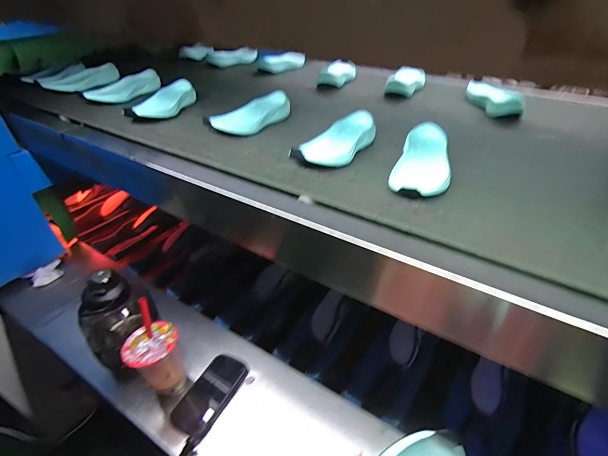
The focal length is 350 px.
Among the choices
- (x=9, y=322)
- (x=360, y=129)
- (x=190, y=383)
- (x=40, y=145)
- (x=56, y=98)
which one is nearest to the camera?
(x=360, y=129)

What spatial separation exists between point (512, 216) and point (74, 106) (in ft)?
3.28

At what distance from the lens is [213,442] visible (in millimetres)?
658

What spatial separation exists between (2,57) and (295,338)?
95.5cm

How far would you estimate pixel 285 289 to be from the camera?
37.52 inches

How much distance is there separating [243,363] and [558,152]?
29.38 inches

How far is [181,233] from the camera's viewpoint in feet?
3.88

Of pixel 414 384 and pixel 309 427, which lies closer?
pixel 309 427

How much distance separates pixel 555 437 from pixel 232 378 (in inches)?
25.16

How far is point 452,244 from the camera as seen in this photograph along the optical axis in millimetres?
400

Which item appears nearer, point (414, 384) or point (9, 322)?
point (414, 384)

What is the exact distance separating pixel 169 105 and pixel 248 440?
0.71m

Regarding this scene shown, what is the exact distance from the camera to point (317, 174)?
549 millimetres

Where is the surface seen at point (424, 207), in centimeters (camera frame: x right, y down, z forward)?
(16.5, -2.8, 45.7)

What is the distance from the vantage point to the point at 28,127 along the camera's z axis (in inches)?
32.04

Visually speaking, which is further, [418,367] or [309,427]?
[418,367]

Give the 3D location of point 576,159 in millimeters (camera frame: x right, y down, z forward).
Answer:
(479, -121, 560)

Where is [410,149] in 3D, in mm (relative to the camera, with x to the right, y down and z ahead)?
(172, -125, 539)

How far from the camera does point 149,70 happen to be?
962 mm

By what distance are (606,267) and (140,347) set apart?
716 mm

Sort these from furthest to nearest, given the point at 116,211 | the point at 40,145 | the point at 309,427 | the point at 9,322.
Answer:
the point at 116,211 → the point at 9,322 → the point at 40,145 → the point at 309,427

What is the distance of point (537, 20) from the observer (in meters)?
0.13

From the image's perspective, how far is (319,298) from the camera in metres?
0.92
